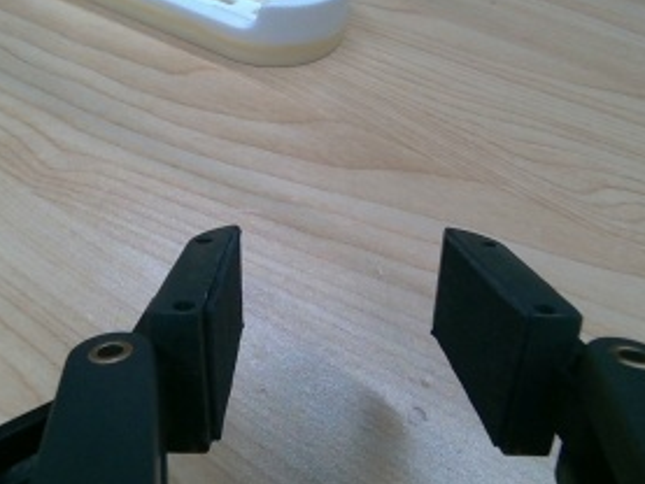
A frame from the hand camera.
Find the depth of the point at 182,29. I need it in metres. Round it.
About 0.20 m.
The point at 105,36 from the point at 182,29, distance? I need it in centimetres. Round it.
About 3 cm.
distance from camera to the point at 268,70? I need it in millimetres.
The camera is 200 mm from the point at 268,70.
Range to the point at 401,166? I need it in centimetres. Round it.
It's 18 cm away.
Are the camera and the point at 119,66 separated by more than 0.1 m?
yes
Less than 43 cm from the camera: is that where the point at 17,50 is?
yes
